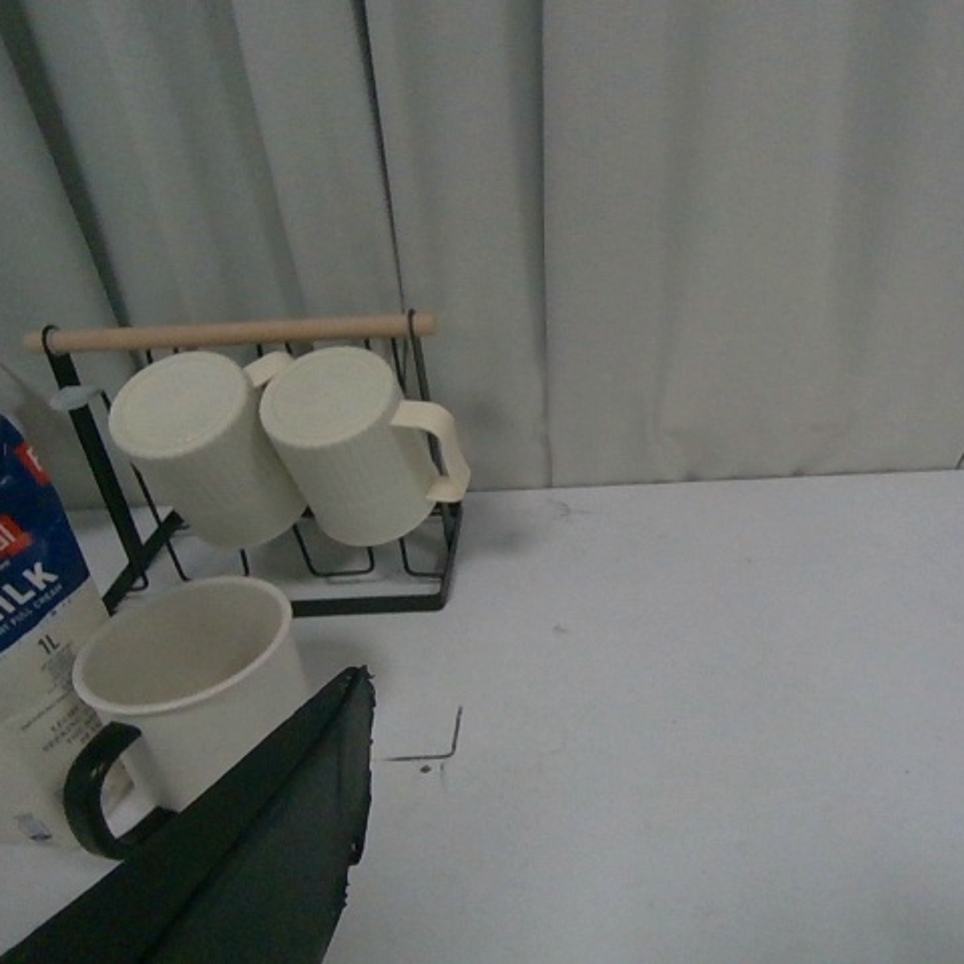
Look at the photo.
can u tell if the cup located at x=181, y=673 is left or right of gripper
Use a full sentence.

The cup located at x=181, y=673 is positioned to the gripper's left.

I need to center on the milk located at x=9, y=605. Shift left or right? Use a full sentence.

In the photo, the milk located at x=9, y=605 is found to the left of the gripper.

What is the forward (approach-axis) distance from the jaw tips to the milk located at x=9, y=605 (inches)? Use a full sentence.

Measured along the approach axis, the fingertips are short of the milk located at x=9, y=605 by 7.3 inches.

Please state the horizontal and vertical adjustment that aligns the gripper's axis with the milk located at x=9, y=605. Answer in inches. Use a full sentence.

In gripper coordinates, pointing the fingers straight at the milk located at x=9, y=605 calls for a shift of 10.0 inches to the left and 5.4 inches down.

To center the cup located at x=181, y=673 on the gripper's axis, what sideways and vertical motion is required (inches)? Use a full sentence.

Aligning the claw with the cup located at x=181, y=673 in gripper coordinates takes 9.0 inches to the left and 8.7 inches down.

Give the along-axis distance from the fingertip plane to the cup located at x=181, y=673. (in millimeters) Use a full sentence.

Depth-wise, along the approach, the cup located at x=181, y=673 lies in front of the fingers by 235 millimeters.

